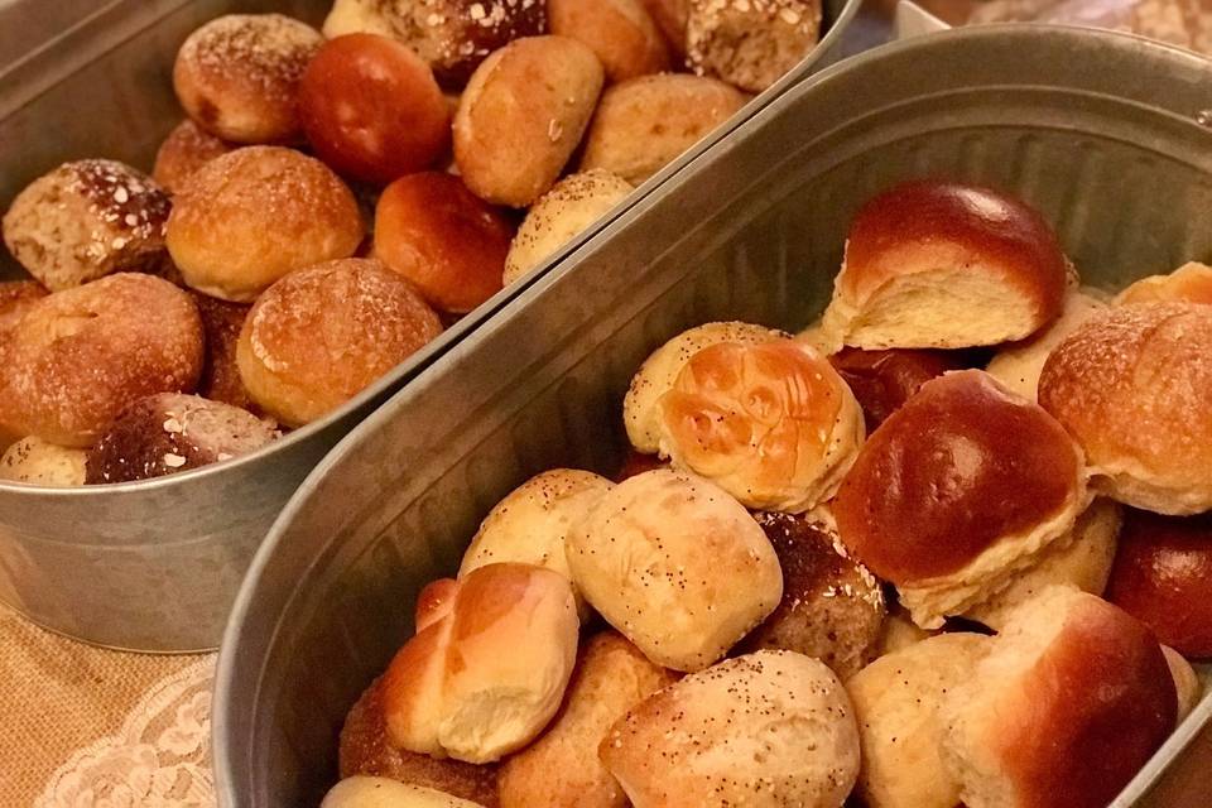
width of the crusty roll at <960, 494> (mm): 63
